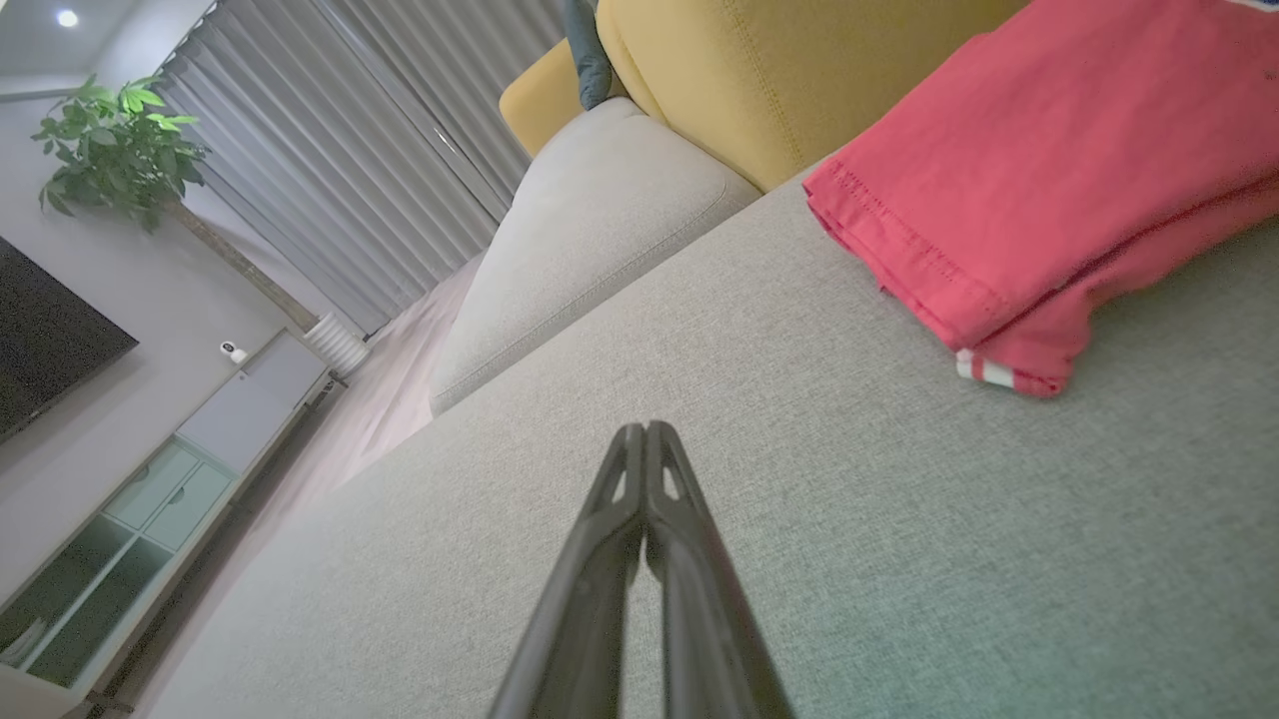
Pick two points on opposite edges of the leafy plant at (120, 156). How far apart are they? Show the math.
Physical span ≈ 72.0 cm
Edge pixels: (114, 91), (126, 217)
Apparent span = √((126 − 114)² + (217 − 91)²) = 127 px
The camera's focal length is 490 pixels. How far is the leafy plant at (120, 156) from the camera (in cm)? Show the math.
Depth = focal length × physical span ÷ apparent span = 490 × 72.0 ÷ 127 = 277.8 cm
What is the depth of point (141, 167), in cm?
266.6
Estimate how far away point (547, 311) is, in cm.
65.1
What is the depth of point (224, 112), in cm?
320.3
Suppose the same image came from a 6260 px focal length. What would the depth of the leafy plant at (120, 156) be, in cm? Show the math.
Depth = focal length × physical span ÷ apparent span = 6260 × 72.0 ÷ 127 = 3549.0 cm
